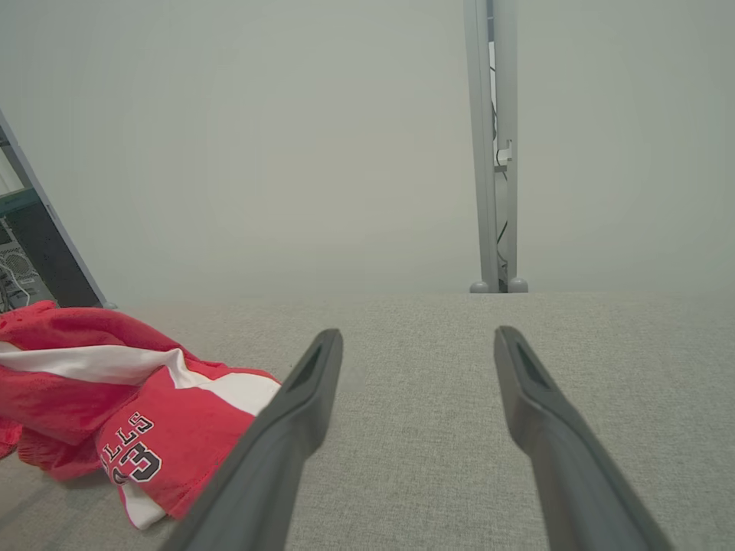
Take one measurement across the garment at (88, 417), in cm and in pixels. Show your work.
Real span: about 12.4 cm
Edge pixels: (54, 477), (143, 323)
Apparent span = sqrt((143 - 54)^2 + (477 - 323)^2) = 178 px
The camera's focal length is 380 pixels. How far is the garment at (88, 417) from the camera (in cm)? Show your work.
Depth = focal length * real span / apparent span = 380 * 12.4 / 178 = 26.5 cm
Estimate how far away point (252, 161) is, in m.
0.726
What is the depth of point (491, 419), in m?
0.273
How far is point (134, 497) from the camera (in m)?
0.239
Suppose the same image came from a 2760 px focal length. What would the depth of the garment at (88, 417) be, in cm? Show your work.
Depth = focal length * real span / apparent span = 2760 * 12.4 / 178 = 192.3 cm
